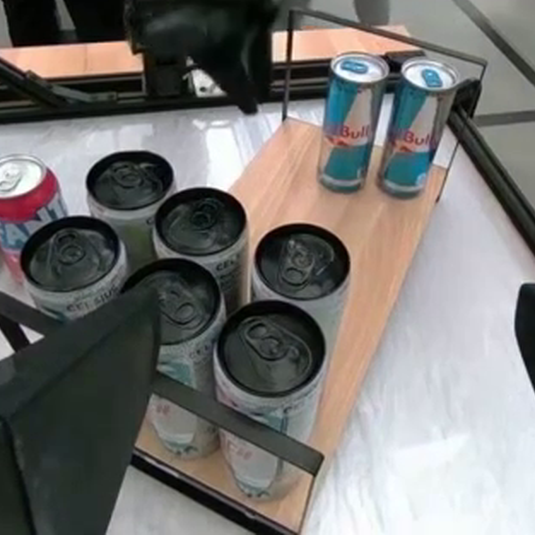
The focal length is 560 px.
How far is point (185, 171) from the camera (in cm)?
65.5
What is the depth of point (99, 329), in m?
0.086
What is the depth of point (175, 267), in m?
0.297
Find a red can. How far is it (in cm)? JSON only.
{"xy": [21, 200], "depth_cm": 43.9}
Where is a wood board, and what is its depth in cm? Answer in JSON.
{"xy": [378, 221], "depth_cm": 55.4}
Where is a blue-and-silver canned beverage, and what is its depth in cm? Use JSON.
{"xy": [359, 70], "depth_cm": 50.4}
